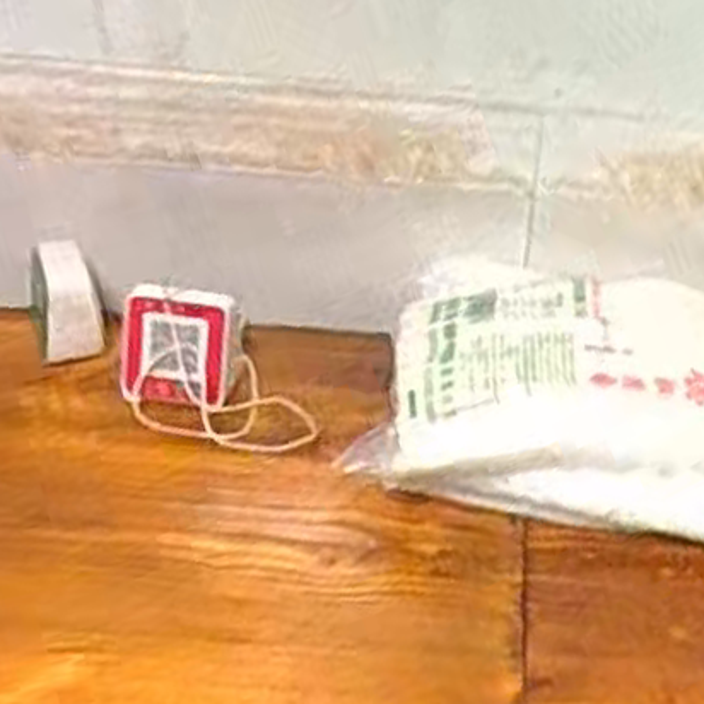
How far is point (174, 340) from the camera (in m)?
1.040
